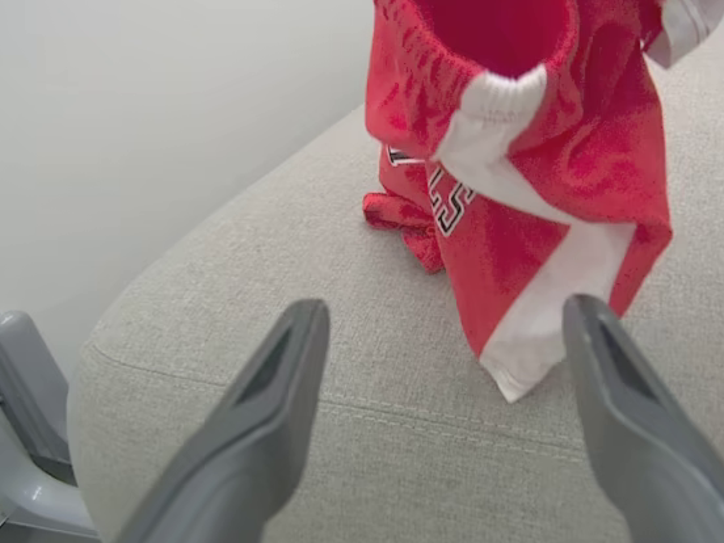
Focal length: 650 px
Q1. Which is more close to camera, point (518,470) or point (12,421)?
A1. Point (518,470).

Q2. I need to know if point (685,215) is closer than 6 inches to the camera. Reply YES or NO.
A2. NO.

Q3. Which is nearer to the camera, would you say: point (352,463) or point (58,541)?
A3. Point (352,463).

Q4. Which object lies further away from the lens, point (425,442) or point (336,150)?
A4. Point (336,150).

